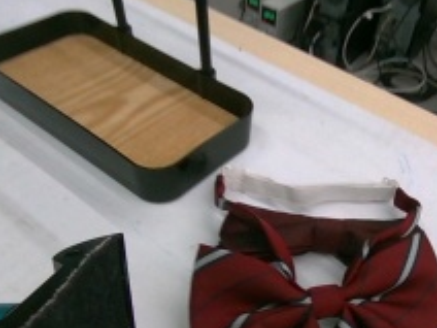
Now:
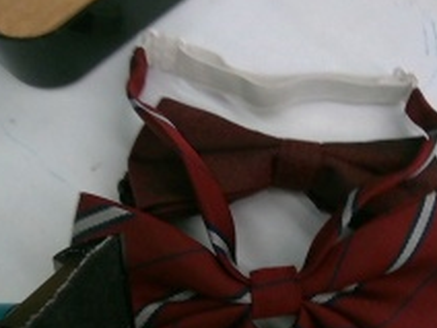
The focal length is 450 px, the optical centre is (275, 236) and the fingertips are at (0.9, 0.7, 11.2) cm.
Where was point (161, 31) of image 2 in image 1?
[233, 166]
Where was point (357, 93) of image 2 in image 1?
[361, 194]
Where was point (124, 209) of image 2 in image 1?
[227, 250]
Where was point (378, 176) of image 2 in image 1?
[381, 232]
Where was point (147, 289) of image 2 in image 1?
[241, 305]
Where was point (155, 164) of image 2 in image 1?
[237, 234]
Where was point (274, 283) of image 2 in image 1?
[324, 291]
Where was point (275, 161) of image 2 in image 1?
[314, 229]
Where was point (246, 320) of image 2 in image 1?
[308, 317]
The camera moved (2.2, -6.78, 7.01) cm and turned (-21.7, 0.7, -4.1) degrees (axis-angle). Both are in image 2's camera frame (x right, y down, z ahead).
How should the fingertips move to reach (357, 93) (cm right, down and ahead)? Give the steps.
In image 1: (361, 194)
Lens distortion: small
With the camera's turn undone = (361, 194) rotated by (21.7, -0.7, 4.1) degrees = (374, 14)
Shift in y = 14 − 93 = -79 px
Pixels from centre = 14 − 236 = -222 px
Depth = (focal length × move down − pixels from centre × move ahead) ÷ shift = (450 × (-6.78) − (-222) × 7.01) ÷ (-79) = (-3051 − (-1556.22)) ÷ (-79) = -1494.78 ÷ (-79) = 18.9 cm
Right of the camera = (x − centre x) × depth ÷ focal length = (357 − 275) × 18.9 ÷ 450 = 3.4 cm
Down from the camera = (y − centre y) × depth ÷ focal length = (93 − 236) × 18.9 ÷ 450 = -6.0 cm
Offset = (right, down, depth) − fingertips = (3.4, -6.0, 18.9) − (0.9, 0.7, 11.2) = (2.5, -6.7, 7.7) cm
Between the fingers? no
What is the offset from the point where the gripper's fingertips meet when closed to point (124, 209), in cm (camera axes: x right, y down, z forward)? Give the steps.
In image 1: (227, 250)
Lens distortion: small
With the camera's turn undone = (227, 250) rotated by (21.7, -0.7, 4.1) degrees = (224, 69)
Shift in y = 69 − 209 = -140 px
Pixels from centre = 69 − 236 = -167 px
Depth = (focal length × move down − pixels from centre × move ahead) ÷ shift = (450 × (-6.78) − (-167) × 7.01) ÷ (-140) = (-3051 − (-1170.67)) ÷ (-140) = -1880.33 ÷ (-140) = 13.4 cm
Right of the camera = (x − centre x) × depth ÷ focal length = (124 − 275) × 13.4 ÷ 450 = -4.5 cm
Down from the camera = (y − centre y) × depth ÷ focal length = (209 − 236) × 13.4 ÷ 450 = -0.8 cm
Offset = (right, down, depth) − fingertips = (-4.5, -0.8, 13.4) − (0.9, 0.7, 11.2) = (-5.4, -1.5, 2.2) cm
Between the fingers? no
